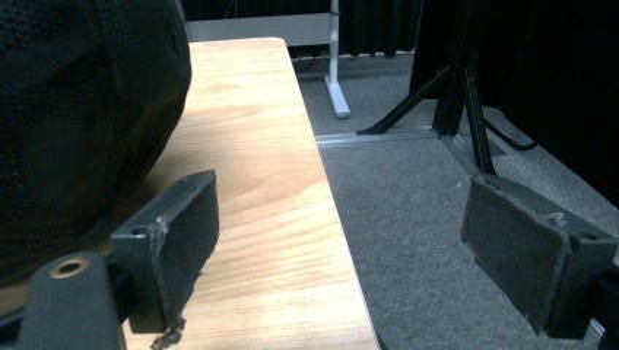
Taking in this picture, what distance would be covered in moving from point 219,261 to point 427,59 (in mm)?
1288

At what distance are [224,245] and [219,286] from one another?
0.024 meters

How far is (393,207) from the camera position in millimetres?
1044

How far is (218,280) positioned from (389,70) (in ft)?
6.660

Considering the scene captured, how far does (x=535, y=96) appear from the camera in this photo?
109.1cm

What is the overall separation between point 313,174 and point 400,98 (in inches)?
62.04

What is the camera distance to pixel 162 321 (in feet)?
0.224

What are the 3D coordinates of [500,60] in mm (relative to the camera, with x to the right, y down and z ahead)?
(707, -426, 1158)

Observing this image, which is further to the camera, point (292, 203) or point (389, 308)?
point (389, 308)

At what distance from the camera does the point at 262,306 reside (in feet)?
0.444

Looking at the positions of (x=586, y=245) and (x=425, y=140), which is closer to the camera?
(x=586, y=245)

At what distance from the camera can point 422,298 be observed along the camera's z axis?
2.607ft

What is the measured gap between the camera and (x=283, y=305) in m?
0.136

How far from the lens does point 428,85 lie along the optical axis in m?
1.219

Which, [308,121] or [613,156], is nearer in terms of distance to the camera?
[308,121]

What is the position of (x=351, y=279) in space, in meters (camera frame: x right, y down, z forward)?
(0.020, 0.047, 0.145)

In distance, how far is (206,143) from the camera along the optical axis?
0.789 feet
